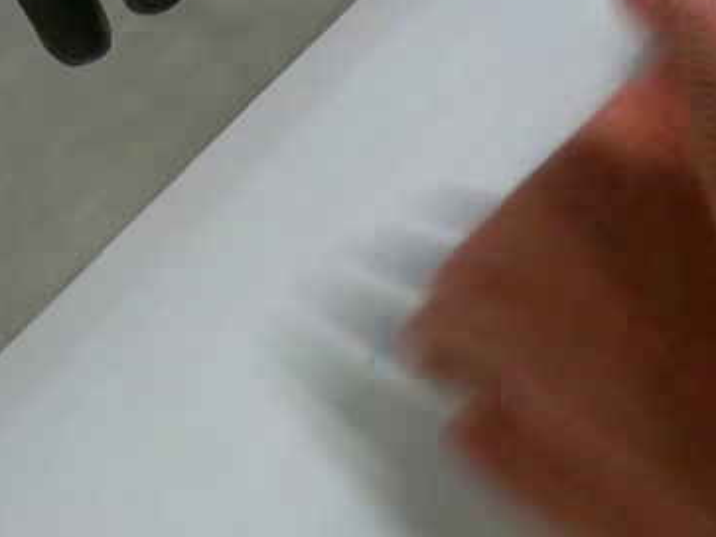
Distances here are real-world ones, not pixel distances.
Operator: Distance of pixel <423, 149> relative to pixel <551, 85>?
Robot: 62mm
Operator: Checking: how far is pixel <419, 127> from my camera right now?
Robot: 340mm
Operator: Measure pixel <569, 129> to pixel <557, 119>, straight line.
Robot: 11mm
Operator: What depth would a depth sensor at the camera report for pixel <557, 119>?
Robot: 261mm
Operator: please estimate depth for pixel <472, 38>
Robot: 374mm
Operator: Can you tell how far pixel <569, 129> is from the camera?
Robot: 251mm
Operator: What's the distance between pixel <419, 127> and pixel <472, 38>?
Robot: 68mm
